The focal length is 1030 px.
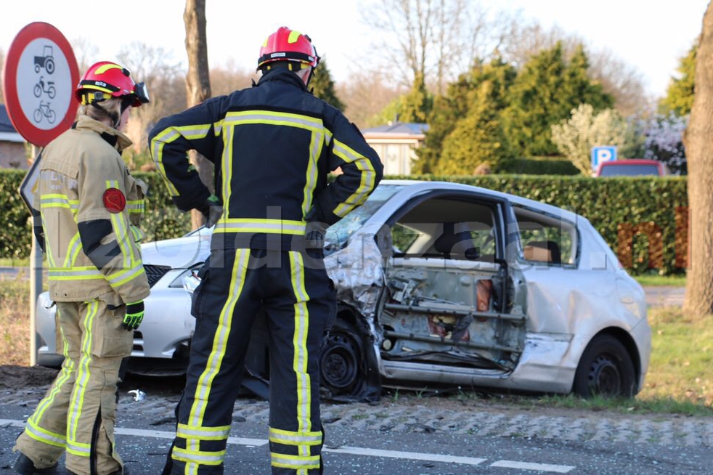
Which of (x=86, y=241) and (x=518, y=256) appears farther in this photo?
(x=518, y=256)

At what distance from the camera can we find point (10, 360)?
876 centimetres

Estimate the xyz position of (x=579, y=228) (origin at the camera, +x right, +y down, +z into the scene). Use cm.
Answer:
(173, -7, 801)

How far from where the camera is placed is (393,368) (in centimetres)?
693

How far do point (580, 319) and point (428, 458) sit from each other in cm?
259

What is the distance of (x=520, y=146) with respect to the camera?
164 feet

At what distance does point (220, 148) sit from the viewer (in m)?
4.25

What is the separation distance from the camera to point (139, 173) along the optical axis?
70.9ft

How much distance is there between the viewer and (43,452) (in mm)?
4436

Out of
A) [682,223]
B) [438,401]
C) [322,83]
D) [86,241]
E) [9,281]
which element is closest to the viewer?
[86,241]

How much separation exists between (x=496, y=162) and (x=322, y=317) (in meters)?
29.8

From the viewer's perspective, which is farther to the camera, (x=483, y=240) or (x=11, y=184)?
(x=11, y=184)

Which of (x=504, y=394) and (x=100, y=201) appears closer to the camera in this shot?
(x=100, y=201)

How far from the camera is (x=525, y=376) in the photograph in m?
7.32

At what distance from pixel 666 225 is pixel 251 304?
1758 cm

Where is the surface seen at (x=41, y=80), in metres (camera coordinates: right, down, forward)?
(-2.23, -1.11, 7.20)

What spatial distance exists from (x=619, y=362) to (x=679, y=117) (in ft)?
129

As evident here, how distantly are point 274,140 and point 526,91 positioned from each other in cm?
4659

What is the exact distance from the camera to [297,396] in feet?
13.7

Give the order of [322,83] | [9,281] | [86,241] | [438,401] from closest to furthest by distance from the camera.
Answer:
[86,241] → [438,401] → [9,281] → [322,83]

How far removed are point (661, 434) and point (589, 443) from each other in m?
0.64

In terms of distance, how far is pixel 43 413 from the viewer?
4.42 m

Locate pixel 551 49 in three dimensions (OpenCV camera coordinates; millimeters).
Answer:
(9374, -9031, 49696)
